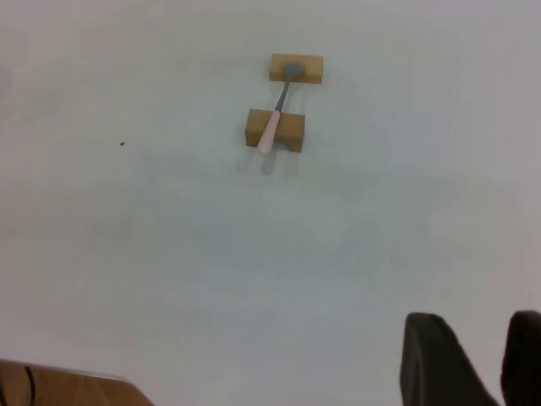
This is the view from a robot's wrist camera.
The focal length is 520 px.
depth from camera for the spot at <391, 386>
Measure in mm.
440 mm
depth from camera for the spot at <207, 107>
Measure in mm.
589 mm
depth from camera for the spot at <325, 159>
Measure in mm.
554 mm
